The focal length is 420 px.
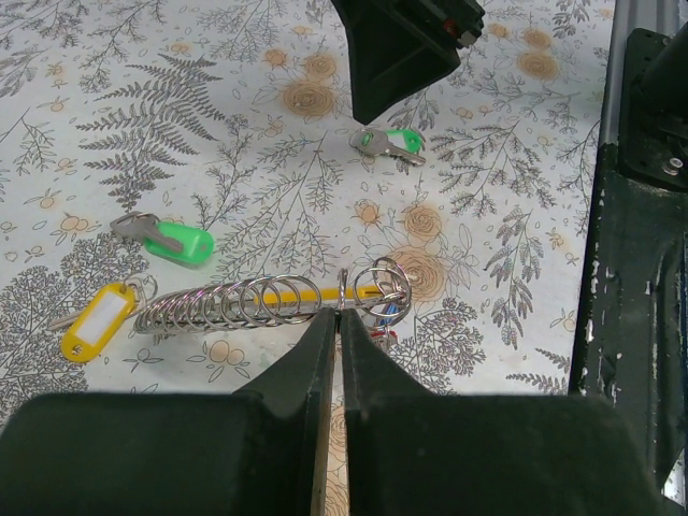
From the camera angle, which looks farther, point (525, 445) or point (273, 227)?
point (273, 227)

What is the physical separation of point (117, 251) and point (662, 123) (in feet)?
1.408

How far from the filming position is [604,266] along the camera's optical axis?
284mm

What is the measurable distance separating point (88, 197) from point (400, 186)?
0.692 ft

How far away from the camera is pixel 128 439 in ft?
0.104

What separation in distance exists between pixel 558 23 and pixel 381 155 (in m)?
0.271

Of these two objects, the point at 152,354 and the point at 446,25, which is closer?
the point at 446,25

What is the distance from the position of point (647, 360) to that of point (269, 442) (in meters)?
0.291

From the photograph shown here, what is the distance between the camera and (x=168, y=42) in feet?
1.150

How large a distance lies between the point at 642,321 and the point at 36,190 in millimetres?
404

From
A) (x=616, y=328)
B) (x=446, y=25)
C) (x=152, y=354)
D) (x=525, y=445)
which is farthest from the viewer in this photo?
(x=616, y=328)

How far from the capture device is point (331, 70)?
1.159 feet

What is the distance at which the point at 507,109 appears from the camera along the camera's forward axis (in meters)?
0.352

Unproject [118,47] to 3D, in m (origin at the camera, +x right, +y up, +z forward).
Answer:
(-0.188, 0.178, 0.342)

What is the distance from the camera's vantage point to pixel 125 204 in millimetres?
273

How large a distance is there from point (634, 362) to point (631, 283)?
0.057 m

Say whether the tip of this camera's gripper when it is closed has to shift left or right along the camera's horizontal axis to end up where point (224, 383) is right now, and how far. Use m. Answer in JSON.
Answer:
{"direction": "left", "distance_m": 0.063}

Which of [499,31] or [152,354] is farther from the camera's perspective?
[499,31]

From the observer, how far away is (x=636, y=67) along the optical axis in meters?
0.380

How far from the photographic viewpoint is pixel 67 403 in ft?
0.110

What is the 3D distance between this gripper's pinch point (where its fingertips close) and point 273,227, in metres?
0.140

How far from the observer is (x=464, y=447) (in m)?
0.031

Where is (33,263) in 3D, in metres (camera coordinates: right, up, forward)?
(-0.188, 0.000, 0.248)

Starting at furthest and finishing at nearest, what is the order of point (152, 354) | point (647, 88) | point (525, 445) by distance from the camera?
point (647, 88), point (152, 354), point (525, 445)

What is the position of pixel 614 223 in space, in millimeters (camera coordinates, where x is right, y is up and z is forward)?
(196, 30, 302)

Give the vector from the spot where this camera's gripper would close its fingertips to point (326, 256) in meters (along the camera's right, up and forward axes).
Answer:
(-0.009, 0.023, 0.120)

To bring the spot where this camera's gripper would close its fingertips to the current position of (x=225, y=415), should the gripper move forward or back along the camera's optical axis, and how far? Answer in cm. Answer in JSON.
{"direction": "back", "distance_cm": 11.6}
